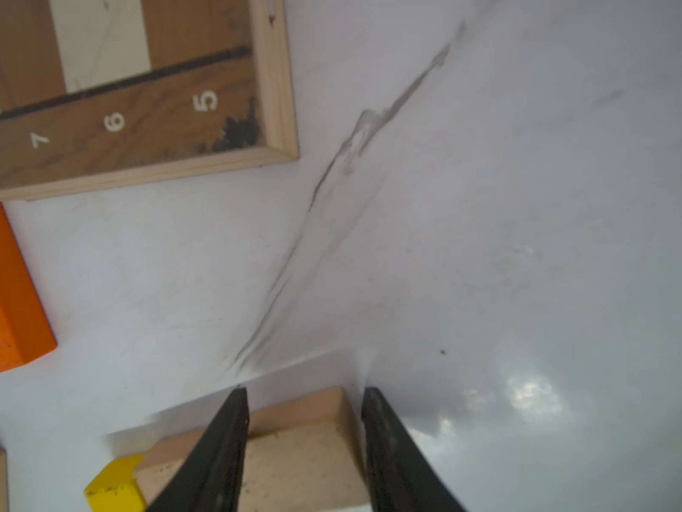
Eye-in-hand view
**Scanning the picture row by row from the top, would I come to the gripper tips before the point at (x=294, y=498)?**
Yes.

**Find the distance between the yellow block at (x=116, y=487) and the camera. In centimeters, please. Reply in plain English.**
It's roughly 11.2 cm from the lens.

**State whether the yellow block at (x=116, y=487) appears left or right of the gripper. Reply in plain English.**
I'm going with left.

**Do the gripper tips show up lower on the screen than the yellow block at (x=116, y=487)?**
No.

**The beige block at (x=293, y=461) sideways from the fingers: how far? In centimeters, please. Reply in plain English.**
Just about 0.3 cm to the left.

